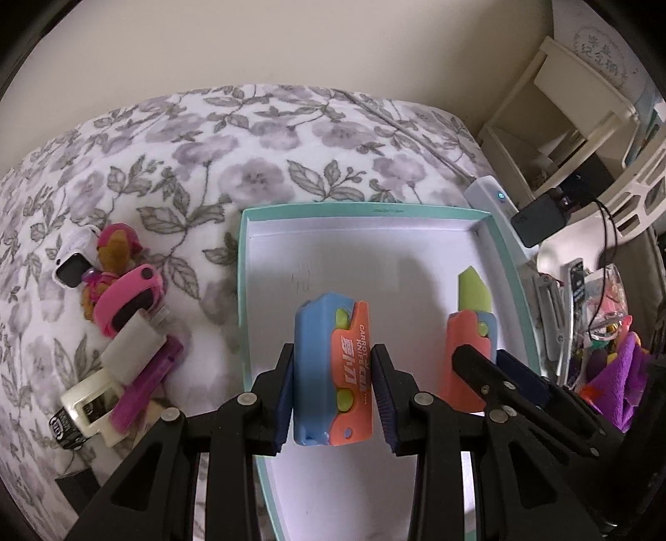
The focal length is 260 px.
The camera sees the box near column 366, row 210 at a depth of 19 centimetres.
From the viewpoint, the point at column 336, row 78 is farther than the point at column 215, row 287 by approximately 12 centimetres.
Measured from the camera, the point at column 371, row 236 is 21 centimetres away.
From the lens, the point at column 441, row 98 is about 34 centimetres away.
Between the point at column 141, row 345 and the point at column 323, row 207, the one closer to the camera is the point at column 141, row 345.
The picture puts the point at column 410, row 448 at a depth of 6 centimetres.
